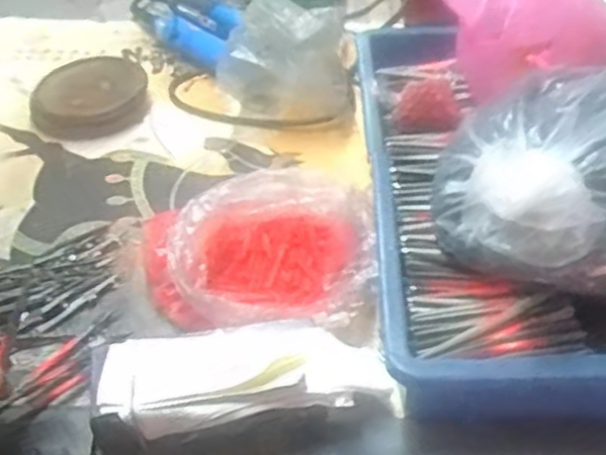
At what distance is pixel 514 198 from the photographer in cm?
45.9

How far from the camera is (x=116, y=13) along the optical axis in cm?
92.1

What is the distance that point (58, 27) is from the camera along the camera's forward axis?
2.884 ft

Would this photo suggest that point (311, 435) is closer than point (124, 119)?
Yes

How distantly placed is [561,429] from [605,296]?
0.091 metres

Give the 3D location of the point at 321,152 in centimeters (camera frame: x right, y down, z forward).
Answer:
(1.8, -7.2, 71.3)

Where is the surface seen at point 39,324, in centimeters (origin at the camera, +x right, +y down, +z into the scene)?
(-19.6, 7.2, 55.2)

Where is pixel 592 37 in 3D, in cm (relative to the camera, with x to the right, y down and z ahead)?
(26.0, -17.1, 66.7)

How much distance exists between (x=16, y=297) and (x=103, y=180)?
161mm

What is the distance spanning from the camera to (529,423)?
1.573 feet

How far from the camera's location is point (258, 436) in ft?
1.614

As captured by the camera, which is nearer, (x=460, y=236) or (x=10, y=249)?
(x=460, y=236)

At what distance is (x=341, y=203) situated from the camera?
0.553 metres

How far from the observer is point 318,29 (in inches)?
28.36

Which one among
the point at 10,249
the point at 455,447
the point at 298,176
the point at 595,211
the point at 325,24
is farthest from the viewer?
the point at 325,24

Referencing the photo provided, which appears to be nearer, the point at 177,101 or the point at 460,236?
the point at 460,236

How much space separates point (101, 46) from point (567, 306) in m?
0.604

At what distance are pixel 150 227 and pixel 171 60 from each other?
10.94 inches

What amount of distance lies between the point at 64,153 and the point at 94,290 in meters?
0.197

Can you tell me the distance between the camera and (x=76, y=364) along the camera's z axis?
52.6 centimetres

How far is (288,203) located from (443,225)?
0.367ft

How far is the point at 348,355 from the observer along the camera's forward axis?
1.616 ft

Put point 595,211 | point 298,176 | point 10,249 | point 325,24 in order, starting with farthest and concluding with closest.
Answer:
point 325,24 > point 10,249 > point 298,176 > point 595,211
